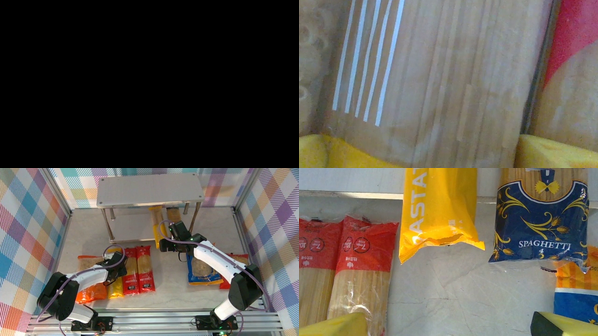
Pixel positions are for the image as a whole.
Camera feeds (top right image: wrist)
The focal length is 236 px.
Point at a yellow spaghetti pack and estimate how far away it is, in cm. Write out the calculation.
Location: (455, 34)
Edges: (342, 32), (532, 74)
Apparent span = sqrt((532 - 342)^2 + (74 - 32)^2) = 195 px
Real span: about 7.3 cm
Distance = focal length * real span / apparent span = 236 * 7.3 / 195 = 8.8 cm
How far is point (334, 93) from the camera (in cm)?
9.4
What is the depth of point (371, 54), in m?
0.085
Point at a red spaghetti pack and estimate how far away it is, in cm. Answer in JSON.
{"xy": [580, 4], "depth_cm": 8.5}
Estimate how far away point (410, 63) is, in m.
0.080
